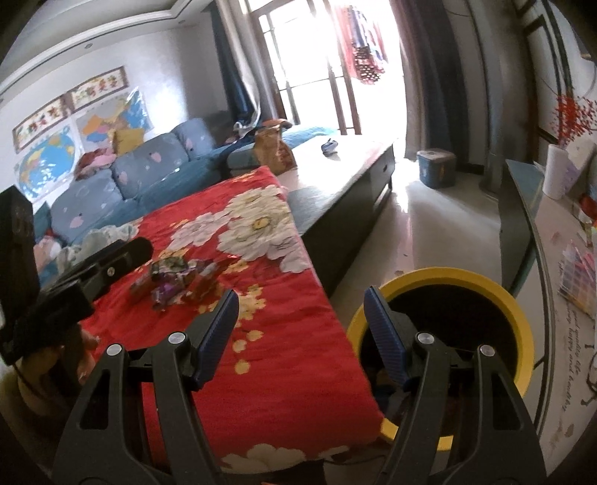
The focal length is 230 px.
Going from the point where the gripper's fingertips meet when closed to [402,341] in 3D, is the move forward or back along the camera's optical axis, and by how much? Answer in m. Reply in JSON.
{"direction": "back", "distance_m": 0.056}

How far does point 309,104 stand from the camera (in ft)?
8.037

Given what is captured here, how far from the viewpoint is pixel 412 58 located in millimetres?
1215

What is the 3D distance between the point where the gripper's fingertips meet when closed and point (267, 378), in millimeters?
116

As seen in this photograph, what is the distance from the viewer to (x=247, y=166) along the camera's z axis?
1980 mm

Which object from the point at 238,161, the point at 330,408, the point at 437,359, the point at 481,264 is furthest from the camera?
the point at 238,161

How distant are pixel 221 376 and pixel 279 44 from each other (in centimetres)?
309.4

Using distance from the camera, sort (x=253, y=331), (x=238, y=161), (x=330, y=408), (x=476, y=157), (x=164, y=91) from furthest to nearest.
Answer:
1. (x=164, y=91)
2. (x=238, y=161)
3. (x=476, y=157)
4. (x=253, y=331)
5. (x=330, y=408)

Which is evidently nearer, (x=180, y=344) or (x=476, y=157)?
(x=180, y=344)

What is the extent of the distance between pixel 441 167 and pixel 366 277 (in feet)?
3.554

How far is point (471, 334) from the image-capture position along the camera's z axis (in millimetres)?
285

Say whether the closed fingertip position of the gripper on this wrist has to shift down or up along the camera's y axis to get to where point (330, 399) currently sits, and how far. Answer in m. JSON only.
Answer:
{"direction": "down", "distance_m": 0.099}

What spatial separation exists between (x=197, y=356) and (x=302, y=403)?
14.1 centimetres

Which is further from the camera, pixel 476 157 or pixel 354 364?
pixel 476 157

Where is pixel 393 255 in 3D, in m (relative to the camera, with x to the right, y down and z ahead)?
(0.480, 0.093, 1.096)

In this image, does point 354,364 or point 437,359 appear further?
point 354,364

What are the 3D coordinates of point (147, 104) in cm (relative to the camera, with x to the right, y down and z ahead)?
(-201.2, -177.0, 219.8)

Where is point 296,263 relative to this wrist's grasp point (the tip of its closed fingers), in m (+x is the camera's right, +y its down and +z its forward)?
(-0.004, -0.001, 0.187)

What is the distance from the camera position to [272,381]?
0.183 meters

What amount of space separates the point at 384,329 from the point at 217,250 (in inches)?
14.24

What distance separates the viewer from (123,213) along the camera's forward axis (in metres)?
1.661

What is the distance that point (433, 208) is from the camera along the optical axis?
52.18 inches

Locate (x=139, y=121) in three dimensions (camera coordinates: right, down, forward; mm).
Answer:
(-2068, -1515, 2187)

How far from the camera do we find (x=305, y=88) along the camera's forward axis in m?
2.341

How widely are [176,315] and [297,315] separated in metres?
0.181

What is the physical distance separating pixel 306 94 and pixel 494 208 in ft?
7.612

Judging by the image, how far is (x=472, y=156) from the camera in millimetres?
1441
